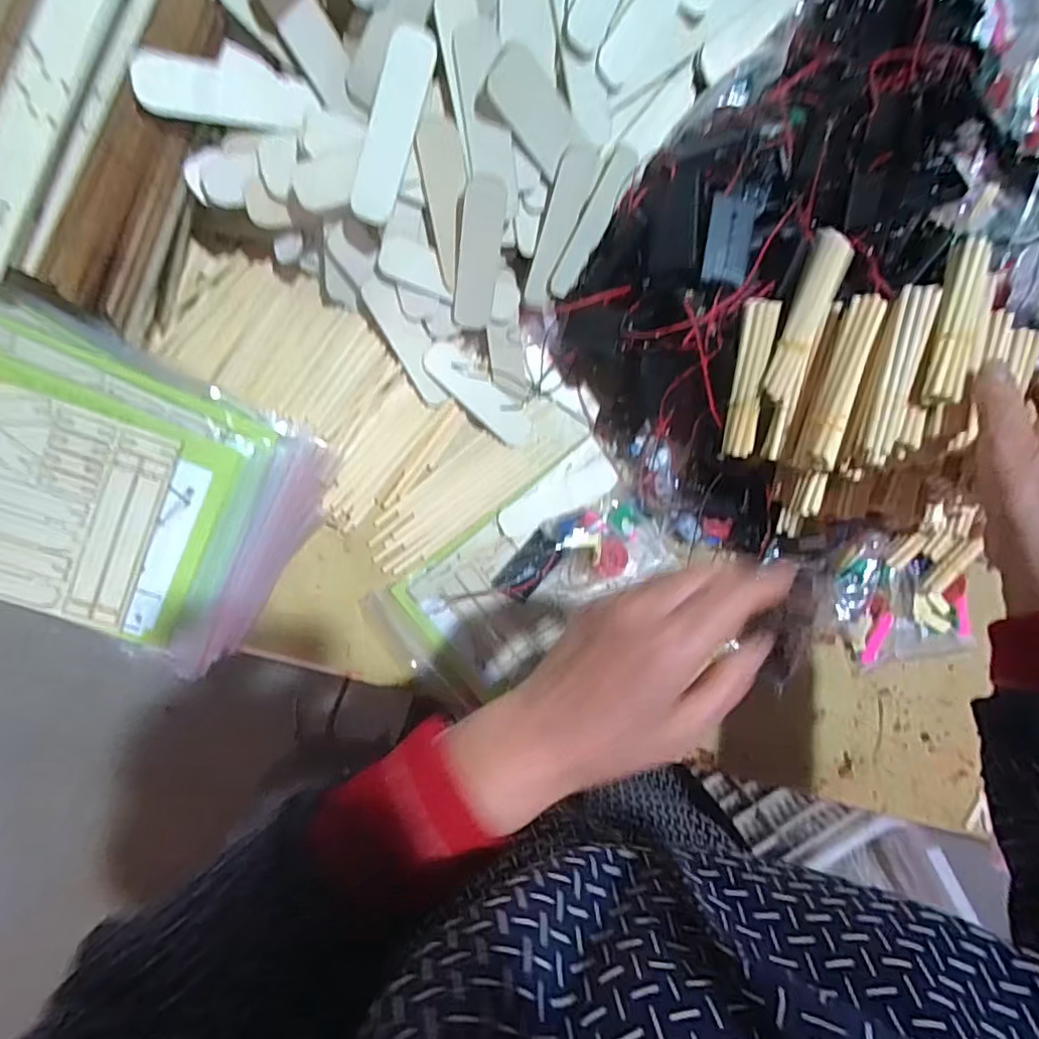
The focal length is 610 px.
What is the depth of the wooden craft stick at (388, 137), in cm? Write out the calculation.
Edge pixels: (419, 26), (365, 223)
Actual size ≈ 12.4 cm
Apparent size = √((419 - 365)² + (223 - 26)²) = 204 px
Depth = focal length × actual size / apparent size = 610 × 12.4 / 204 = 37.1 cm
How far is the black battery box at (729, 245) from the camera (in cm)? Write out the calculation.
Edge pixels: (736, 191), (721, 286)
Actual size ≈ 6.4 cm
Apparent size = √((736 - 721)² + (286 - 191)²) = 96 px
Depth = focal length × actual size / apparent size = 610 × 6.4 / 96 = 40.7 cm
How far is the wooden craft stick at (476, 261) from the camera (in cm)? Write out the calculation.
Edge pixels: (487, 175), (473, 331)
Actual size ≈ 10.9 cm
Apparent size = √((487 - 473)² + (331 - 175)²) = 157 px
Depth = focal length × actual size / apparent size = 610 × 10.9 / 157 = 42.4 cm
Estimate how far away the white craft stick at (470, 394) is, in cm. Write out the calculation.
Edge pixels: (428, 348), (527, 439)
Actual size ≈ 10.7 cm
Apparent size = √((527 - 428)² + (439 - 348)²) = 134 px
Depth = focal length × actual size / apparent size = 610 × 10.7 / 134 = 48.7 cm
